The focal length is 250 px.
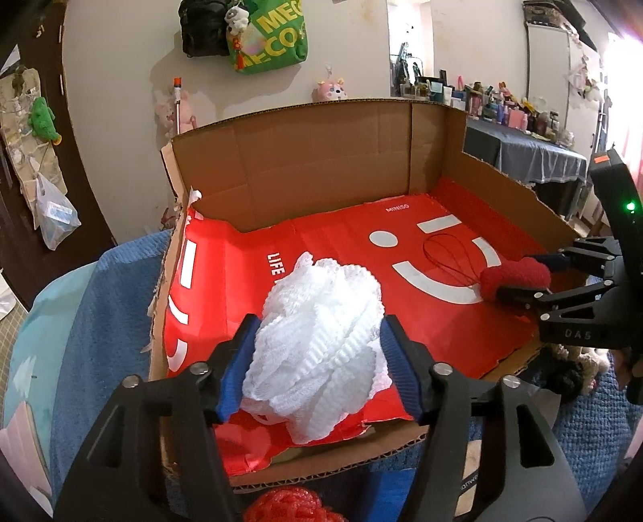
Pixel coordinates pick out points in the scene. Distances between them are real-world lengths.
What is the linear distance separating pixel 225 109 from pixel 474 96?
1.304 metres

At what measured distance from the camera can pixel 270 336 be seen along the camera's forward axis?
97mm

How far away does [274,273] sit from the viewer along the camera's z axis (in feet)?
0.768

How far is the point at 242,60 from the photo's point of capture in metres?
0.716

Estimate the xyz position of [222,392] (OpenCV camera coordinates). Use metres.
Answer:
(-0.030, 0.042, 0.064)

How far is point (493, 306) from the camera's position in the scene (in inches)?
7.02

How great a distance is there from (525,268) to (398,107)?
8.84 inches

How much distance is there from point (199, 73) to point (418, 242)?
115.9 centimetres

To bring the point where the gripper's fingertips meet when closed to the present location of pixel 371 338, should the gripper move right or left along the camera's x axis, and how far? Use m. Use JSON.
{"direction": "right", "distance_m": 0.023}

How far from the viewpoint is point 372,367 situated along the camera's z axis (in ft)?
0.328

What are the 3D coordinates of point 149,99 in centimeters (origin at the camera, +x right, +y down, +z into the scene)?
(-79.7, -73.4, 78.2)

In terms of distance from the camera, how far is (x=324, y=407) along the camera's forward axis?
91 mm

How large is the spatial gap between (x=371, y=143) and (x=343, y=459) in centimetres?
29.9

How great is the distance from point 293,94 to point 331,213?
0.979 meters

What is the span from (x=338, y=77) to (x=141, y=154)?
1.046 m

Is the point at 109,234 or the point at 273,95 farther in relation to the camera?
the point at 109,234

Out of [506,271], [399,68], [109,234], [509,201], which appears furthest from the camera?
[109,234]

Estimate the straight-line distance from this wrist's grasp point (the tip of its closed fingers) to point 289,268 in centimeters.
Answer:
11.4

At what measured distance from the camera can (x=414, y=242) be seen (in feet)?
0.840

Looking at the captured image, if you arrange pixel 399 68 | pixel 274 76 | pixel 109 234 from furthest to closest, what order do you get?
pixel 109 234 → pixel 399 68 → pixel 274 76

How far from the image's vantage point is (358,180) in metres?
0.296

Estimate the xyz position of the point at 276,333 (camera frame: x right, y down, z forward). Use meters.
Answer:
(-0.017, 0.032, 0.098)

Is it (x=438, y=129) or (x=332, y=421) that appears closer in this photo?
(x=332, y=421)

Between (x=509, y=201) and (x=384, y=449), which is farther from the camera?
(x=509, y=201)

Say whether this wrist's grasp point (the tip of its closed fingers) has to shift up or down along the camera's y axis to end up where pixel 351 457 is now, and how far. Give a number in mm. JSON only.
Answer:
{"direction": "down", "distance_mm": 60}

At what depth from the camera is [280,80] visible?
92.1 cm

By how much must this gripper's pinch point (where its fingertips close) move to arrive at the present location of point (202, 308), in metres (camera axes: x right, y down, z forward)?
(-0.089, 0.005, 0.042)
